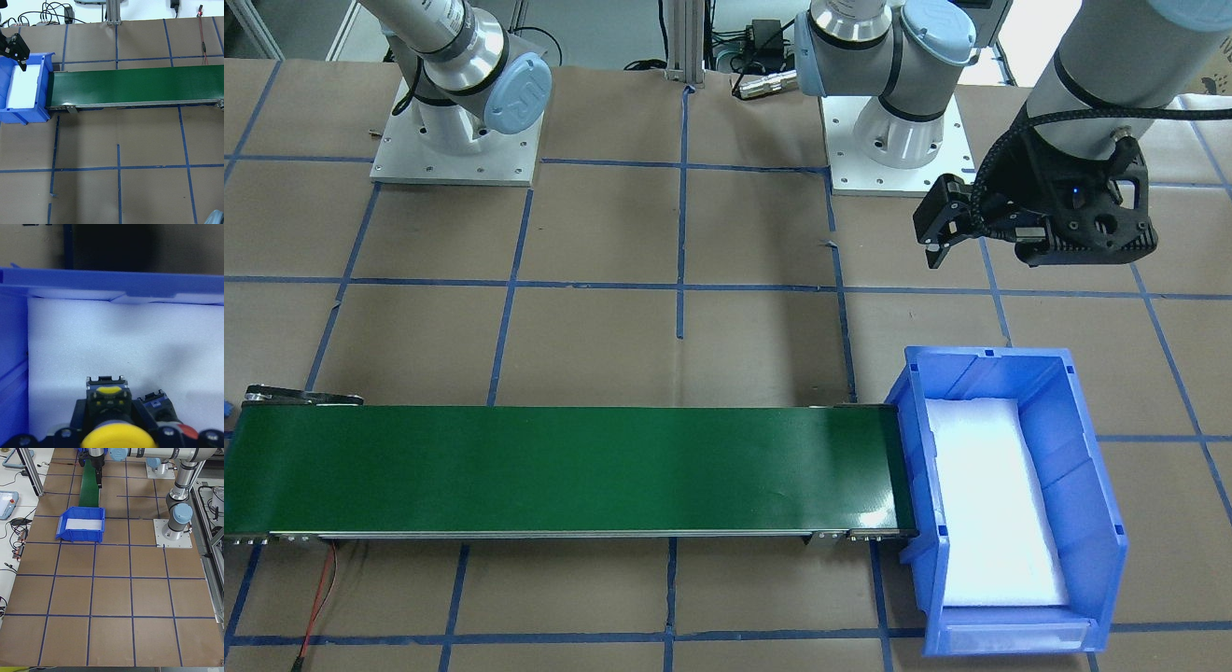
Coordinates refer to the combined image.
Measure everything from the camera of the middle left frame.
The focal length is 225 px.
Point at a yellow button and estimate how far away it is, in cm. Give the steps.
Pixel: (115, 439)
Edge pixels: (87, 435), (149, 435)
Apparent size = 149 - 87 = 62 px
Physical size ~ 3.0 cm
Depth = focal length * physical size / apparent size = 225 * 3.0 / 62 = 10.9 cm
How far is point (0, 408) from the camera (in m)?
0.192
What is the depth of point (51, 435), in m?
0.110
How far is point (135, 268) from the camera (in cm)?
27.1
